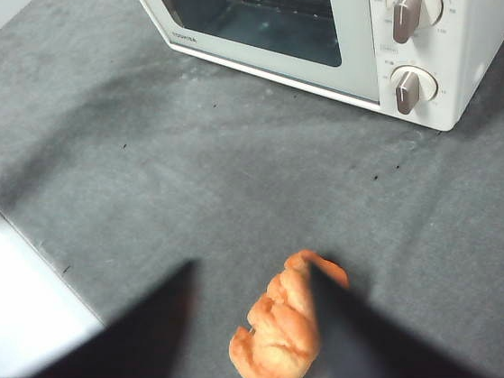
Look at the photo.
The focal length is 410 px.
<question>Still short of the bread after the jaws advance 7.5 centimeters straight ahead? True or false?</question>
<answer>True</answer>
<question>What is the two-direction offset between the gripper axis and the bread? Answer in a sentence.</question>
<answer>Aligning the claw with the bread in the end effector's frame takes 1.7 centimeters right and 15.2 centimeters down.</answer>
